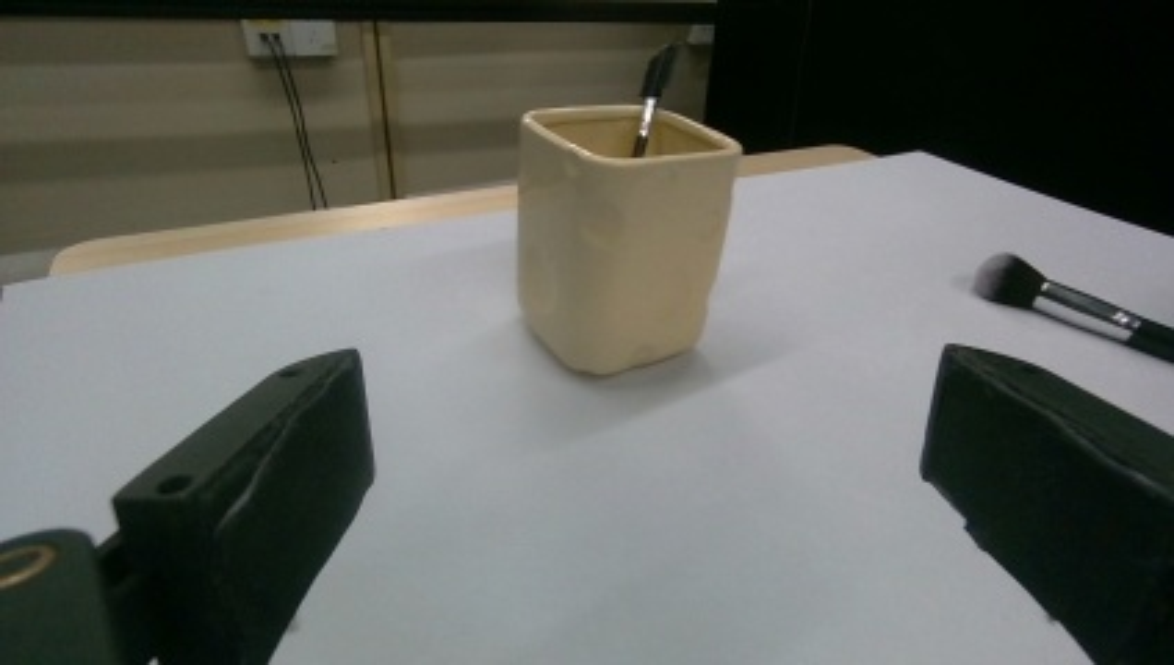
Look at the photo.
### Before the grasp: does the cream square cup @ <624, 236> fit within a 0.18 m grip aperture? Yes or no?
Yes

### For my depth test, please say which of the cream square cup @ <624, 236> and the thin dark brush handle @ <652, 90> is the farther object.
The thin dark brush handle

